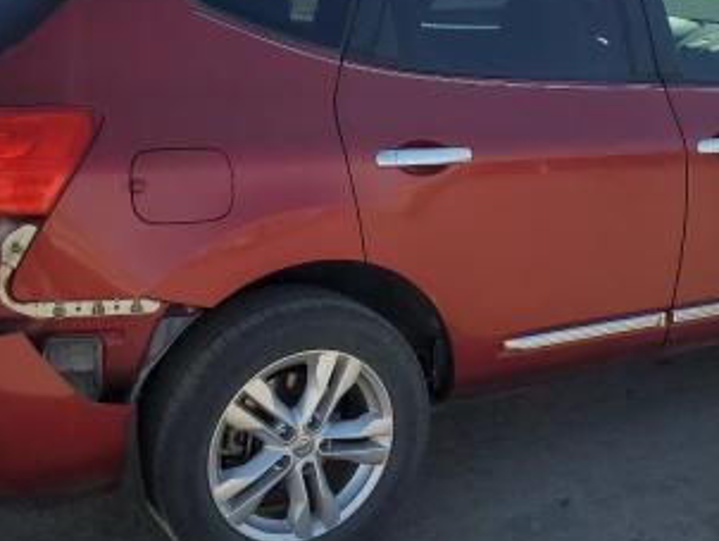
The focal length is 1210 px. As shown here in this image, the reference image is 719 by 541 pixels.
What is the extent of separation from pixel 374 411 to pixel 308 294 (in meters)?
0.42

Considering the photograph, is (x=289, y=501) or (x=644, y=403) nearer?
(x=289, y=501)

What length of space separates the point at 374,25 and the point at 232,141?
21.4 inches

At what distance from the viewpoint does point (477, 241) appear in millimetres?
3244

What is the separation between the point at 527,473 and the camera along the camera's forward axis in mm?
3831

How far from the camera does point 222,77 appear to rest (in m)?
2.91

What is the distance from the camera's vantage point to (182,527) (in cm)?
305

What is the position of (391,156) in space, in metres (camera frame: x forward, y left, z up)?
(3.05, -0.08, 0.29)

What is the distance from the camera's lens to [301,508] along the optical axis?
3209mm

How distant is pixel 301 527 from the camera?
3.22 metres

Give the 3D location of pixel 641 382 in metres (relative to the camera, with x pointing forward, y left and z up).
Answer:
(4.52, -1.06, -0.42)

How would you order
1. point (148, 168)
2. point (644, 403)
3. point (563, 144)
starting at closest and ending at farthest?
point (148, 168) → point (563, 144) → point (644, 403)

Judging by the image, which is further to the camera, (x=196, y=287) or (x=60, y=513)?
(x=60, y=513)

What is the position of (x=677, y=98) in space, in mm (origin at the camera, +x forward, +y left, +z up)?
(3537, -951, 512)

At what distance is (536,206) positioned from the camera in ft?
10.8

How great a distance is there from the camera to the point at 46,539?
136 inches

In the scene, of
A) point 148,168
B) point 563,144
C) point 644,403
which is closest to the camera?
point 148,168

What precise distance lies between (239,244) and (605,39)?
1.32 metres

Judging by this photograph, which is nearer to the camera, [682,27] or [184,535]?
[184,535]

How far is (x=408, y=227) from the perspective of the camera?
123 inches

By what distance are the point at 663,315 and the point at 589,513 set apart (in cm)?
64

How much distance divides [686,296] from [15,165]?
205cm

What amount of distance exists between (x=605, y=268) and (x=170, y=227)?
134 centimetres
